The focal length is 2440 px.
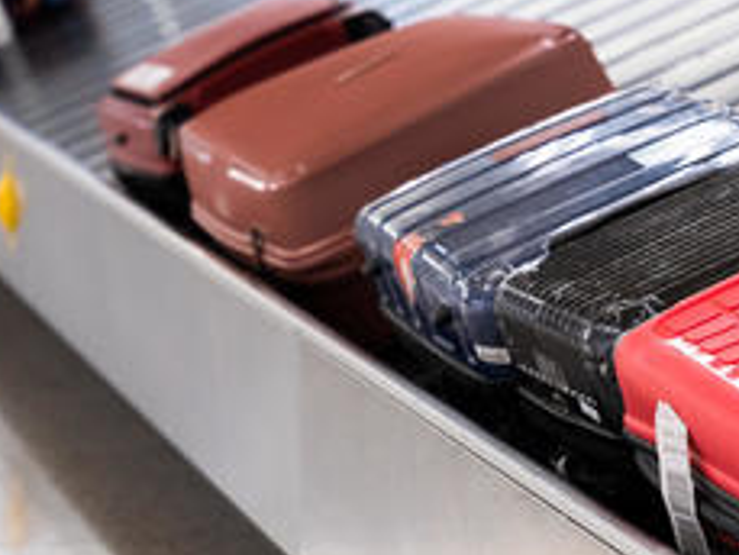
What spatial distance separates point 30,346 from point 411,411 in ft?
10.6

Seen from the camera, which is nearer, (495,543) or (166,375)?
(495,543)

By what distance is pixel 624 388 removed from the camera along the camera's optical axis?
222cm

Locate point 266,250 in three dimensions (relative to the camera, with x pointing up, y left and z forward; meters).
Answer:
(0.04, 0.15, 3.56)

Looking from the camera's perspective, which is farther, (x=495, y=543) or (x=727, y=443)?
(x=495, y=543)

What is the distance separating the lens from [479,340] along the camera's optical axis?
2.78 metres

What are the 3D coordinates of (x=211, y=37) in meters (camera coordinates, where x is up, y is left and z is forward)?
(0.46, 0.30, 4.76)

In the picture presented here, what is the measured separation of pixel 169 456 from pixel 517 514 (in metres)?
2.48

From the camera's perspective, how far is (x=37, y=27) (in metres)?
7.54

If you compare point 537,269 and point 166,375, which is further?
point 166,375

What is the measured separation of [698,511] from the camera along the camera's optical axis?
209cm

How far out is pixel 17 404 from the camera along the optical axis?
204 inches

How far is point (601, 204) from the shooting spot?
2952mm

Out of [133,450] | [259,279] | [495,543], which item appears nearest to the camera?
[495,543]

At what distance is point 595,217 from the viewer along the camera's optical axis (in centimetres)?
268

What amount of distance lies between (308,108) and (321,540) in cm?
89

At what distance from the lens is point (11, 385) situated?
5.37 meters

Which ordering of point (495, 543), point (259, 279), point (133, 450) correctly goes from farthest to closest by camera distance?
point (133, 450) → point (259, 279) → point (495, 543)

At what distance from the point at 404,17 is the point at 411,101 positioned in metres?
1.89

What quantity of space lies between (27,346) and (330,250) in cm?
242

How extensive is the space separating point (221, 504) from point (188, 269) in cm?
82

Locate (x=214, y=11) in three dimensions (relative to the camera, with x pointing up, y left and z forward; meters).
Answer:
(0.71, 0.41, 6.67)

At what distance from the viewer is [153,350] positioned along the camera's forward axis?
396 cm
